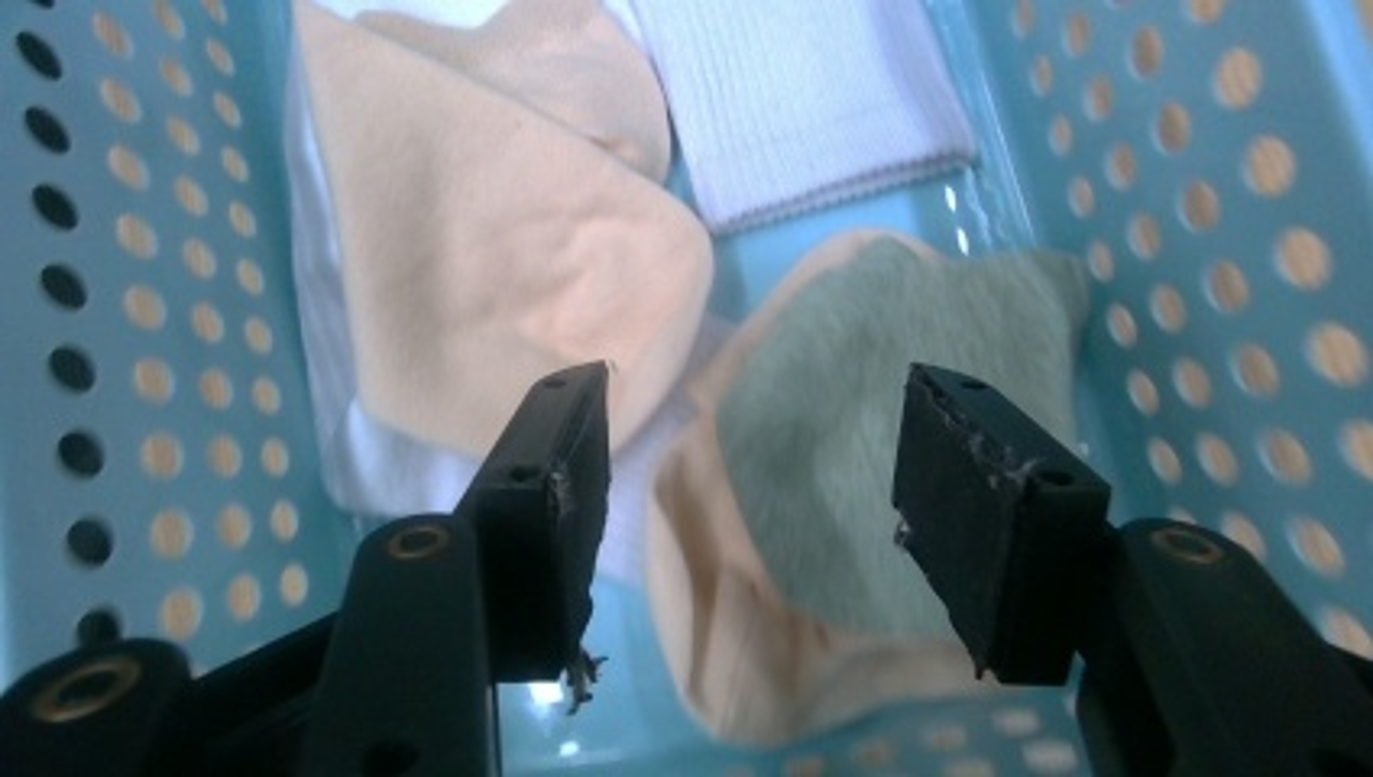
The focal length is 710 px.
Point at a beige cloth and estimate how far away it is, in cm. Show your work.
Position in the image: (526, 257)
Edges: (341, 243), (660, 189)
Apparent span = √((660 − 341)² + (243 − 189)²) = 324 px
Real span ≈ 7.3 cm
Depth = focal length × real span ÷ apparent span = 710 × 7.3 ÷ 324 = 16.0 cm
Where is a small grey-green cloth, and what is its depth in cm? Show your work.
Position in the image: (979, 315)
Edges: (877, 629), (913, 255)
Apparent span = √((913 − 877)² + (629 − 255)²) = 376 px
Real span ≈ 7.7 cm
Depth = focal length × real span ÷ apparent span = 710 × 7.7 ÷ 376 = 14.5 cm
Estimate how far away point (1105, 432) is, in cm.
16.4
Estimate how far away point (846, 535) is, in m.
0.133
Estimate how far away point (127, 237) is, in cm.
13.7
